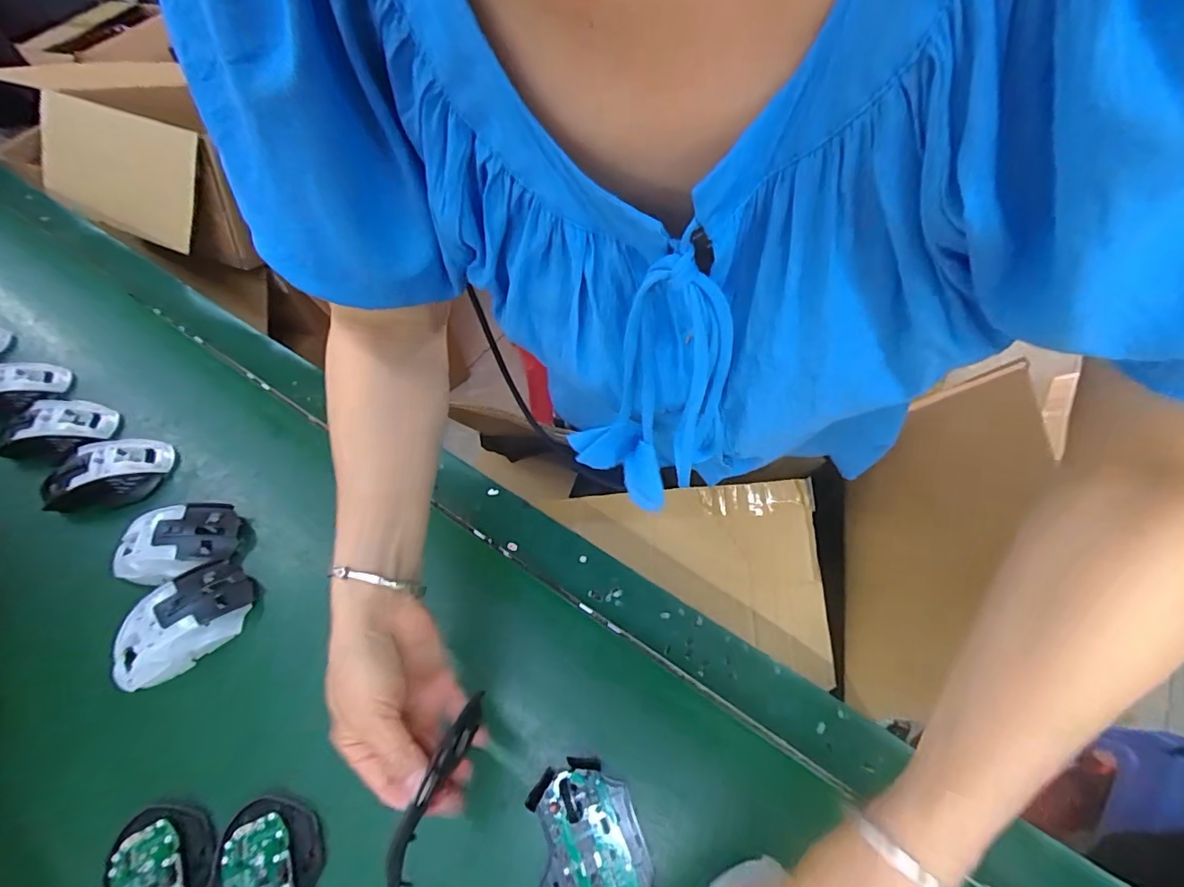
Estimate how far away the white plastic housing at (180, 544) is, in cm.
48.6
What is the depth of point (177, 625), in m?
0.424
